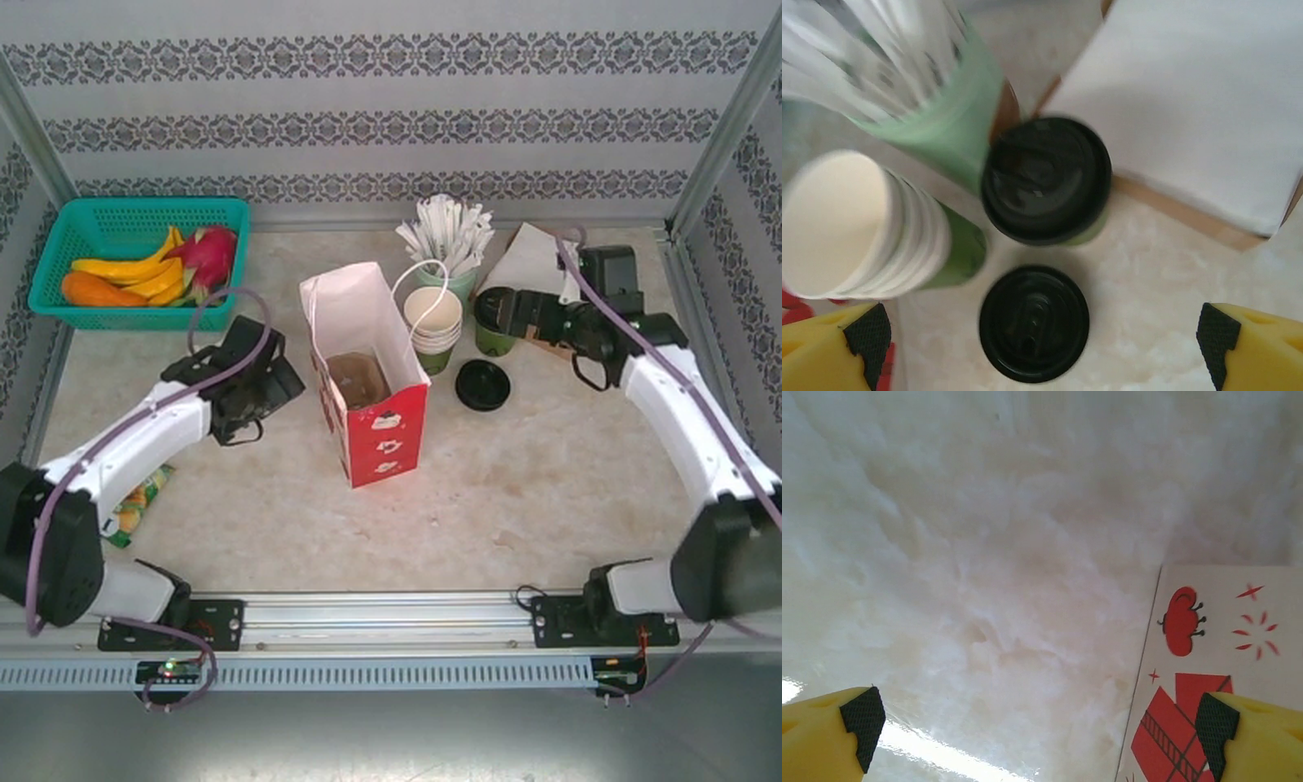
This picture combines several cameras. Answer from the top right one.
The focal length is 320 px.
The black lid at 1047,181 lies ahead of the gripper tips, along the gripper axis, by 11.1 cm.
